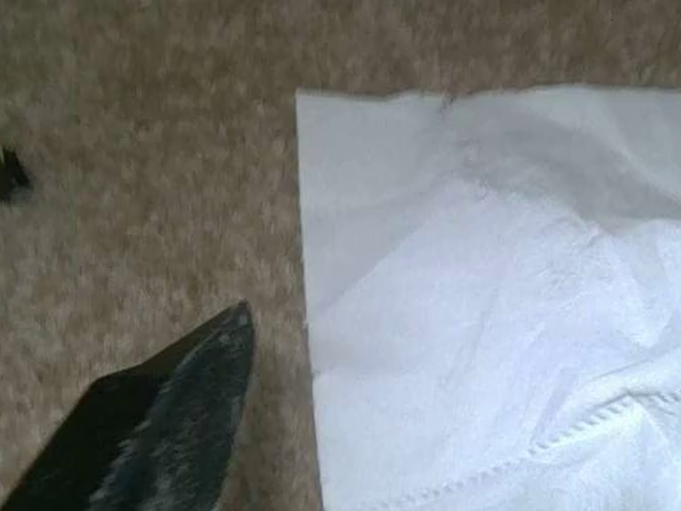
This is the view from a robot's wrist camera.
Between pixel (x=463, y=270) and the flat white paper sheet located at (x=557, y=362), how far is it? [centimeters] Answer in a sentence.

The straight-line distance between the flat white paper sheet located at (x=557, y=362) and pixel (x=463, y=270) is 2.5 centimetres.

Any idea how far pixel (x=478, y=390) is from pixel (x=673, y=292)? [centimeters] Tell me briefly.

Straight-line distance, pixel (x=478, y=390) to pixel (x=673, y=292): 4.1 centimetres.

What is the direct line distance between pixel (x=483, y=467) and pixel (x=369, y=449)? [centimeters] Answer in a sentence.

Measured point to point, pixel (x=483, y=467) and pixel (x=369, y=449) are 2.2 centimetres apart.

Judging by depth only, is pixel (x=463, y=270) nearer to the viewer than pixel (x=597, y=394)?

no

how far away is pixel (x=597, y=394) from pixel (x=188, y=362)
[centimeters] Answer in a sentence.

The 3D distance between pixel (x=188, y=362) and pixel (x=597, y=394) comes to 7.2 centimetres.

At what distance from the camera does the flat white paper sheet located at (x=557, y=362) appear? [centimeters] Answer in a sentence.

The estimated depth of the flat white paper sheet located at (x=557, y=362) from the camera is 11.9 centimetres.

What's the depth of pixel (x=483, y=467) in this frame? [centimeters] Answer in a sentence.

In this image, the depth of pixel (x=483, y=467) is roughly 11.5 centimetres.

